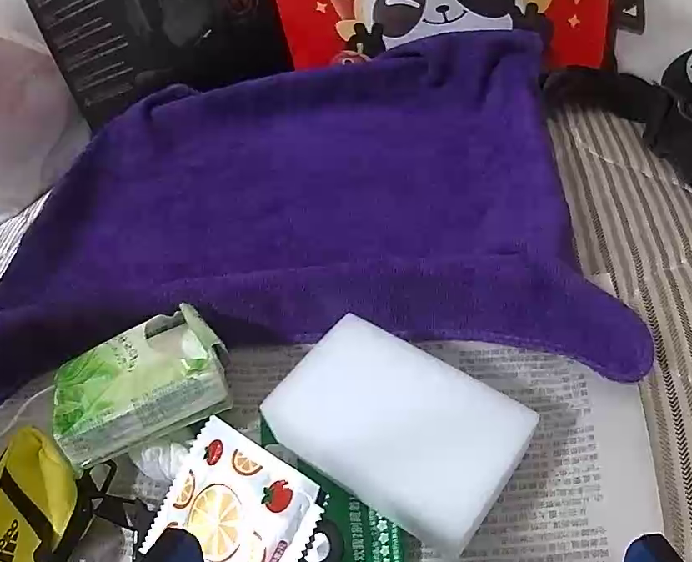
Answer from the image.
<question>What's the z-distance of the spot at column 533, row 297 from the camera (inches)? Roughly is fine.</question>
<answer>I'd say 7 in.</answer>
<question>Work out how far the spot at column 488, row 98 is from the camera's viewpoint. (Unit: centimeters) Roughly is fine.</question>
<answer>31 cm.</answer>
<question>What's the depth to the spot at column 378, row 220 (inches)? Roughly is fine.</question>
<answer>Around 11 in.</answer>
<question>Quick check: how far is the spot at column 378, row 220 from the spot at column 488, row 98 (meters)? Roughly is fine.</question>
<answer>Just about 0.12 m.</answer>
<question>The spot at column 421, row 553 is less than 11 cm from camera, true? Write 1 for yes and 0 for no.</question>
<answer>0</answer>
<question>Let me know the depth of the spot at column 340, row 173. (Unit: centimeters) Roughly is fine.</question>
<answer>31 cm from the camera.</answer>
